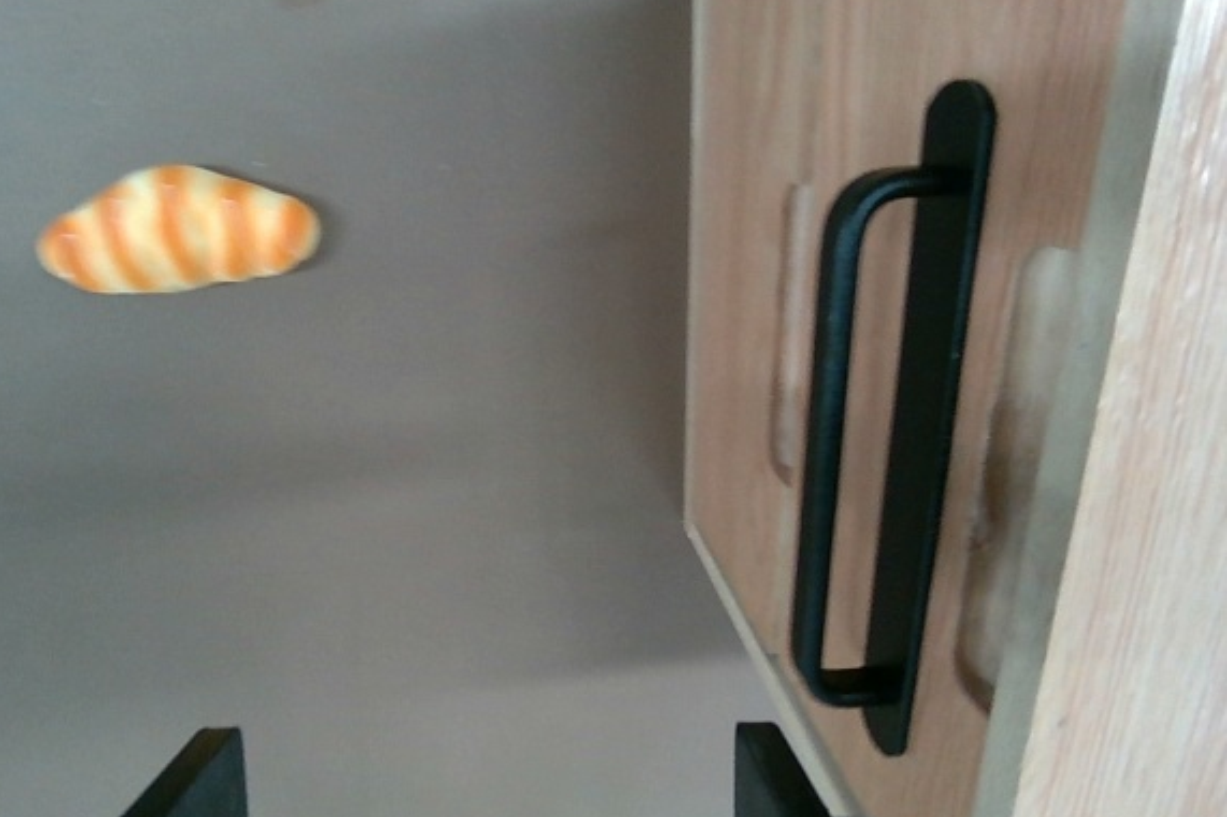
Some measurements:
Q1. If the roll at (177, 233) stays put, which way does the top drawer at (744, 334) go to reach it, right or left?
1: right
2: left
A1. 2

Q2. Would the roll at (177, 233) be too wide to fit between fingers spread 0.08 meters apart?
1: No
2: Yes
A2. 1

